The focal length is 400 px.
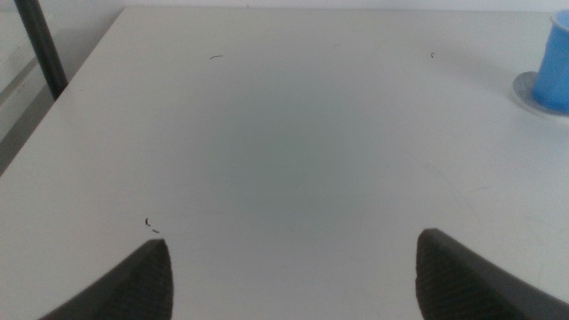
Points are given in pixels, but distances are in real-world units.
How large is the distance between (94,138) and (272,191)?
167 millimetres

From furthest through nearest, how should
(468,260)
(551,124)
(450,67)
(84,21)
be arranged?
(84,21) → (450,67) → (551,124) → (468,260)

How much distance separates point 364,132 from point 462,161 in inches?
3.31

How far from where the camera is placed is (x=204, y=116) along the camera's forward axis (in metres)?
0.377

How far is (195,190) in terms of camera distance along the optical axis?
0.302m

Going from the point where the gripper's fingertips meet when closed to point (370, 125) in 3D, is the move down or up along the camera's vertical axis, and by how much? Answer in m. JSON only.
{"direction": "up", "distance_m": 0.063}

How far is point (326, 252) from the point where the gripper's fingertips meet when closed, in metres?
0.147

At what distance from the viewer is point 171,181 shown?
1.016 feet

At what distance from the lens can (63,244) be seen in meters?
0.264

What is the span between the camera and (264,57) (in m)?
0.470

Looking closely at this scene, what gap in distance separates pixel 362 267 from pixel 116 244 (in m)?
0.159

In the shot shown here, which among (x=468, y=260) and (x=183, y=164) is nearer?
(x=468, y=260)

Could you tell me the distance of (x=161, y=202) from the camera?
293mm

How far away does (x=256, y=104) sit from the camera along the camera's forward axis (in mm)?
393

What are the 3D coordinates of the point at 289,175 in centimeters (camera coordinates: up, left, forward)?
(-1.2, -0.4, 31.6)

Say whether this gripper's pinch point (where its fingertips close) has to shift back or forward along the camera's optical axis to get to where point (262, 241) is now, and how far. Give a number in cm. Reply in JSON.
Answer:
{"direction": "forward", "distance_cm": 14.8}

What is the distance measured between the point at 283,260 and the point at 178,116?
186 mm

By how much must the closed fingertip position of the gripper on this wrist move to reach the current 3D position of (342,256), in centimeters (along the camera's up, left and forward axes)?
(-3.1, -3.4, 14.0)

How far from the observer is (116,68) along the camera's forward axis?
44.6 cm

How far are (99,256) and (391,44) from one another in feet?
1.332

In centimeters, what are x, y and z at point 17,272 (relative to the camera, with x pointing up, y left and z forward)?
(-6.9, 16.3, 24.7)

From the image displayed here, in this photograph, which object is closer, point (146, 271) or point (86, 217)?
point (146, 271)

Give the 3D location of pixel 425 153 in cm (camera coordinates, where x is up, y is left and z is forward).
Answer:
(0.6, -11.8, 33.8)

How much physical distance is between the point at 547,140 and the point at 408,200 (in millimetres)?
157

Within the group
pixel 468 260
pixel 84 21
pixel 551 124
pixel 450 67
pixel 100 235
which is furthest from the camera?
pixel 84 21

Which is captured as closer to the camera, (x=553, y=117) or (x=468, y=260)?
(x=468, y=260)

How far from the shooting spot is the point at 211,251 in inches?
10.29
